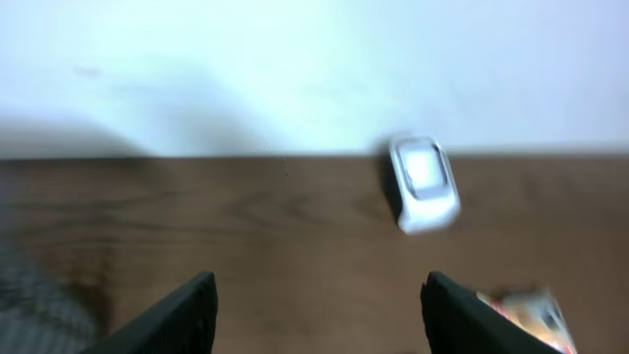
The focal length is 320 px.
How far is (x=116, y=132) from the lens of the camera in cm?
45.8

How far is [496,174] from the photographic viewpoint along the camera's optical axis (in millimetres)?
586

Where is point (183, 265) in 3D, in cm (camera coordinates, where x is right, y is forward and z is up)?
(-17.9, 42.6, -11.7)

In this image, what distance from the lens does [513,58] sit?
44.0 cm

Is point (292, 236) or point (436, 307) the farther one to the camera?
point (292, 236)

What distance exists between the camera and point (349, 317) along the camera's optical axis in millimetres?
418

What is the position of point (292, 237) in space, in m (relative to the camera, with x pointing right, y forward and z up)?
(-0.036, 0.468, -0.088)

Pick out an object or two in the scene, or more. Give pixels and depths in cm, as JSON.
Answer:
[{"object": "wipes pack", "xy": [526, 312], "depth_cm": 40.0}, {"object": "white barcode scanner", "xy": [425, 183], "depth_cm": 46.8}]

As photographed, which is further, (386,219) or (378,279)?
(386,219)

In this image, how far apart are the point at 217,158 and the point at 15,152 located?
0.948 ft

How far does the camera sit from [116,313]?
385mm

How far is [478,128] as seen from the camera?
56.6 cm

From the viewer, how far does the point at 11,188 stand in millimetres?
454

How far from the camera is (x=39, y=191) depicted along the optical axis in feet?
1.498

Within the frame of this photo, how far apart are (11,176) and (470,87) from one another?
2.267 feet

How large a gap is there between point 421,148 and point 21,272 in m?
0.556

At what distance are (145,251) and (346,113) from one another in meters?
0.344

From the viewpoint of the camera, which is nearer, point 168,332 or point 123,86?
point 168,332
